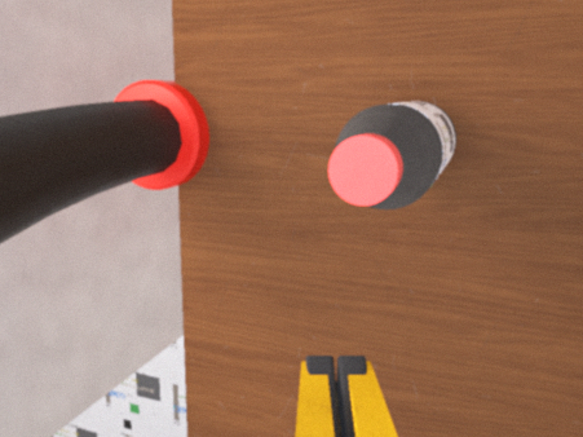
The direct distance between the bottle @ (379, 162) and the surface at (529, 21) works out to 19.8 cm.
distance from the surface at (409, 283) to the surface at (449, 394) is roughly 9.3 cm
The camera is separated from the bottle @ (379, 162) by 23.2 cm.
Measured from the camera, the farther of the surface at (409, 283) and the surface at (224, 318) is the surface at (224, 318).
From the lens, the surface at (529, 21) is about 35.6 cm away.
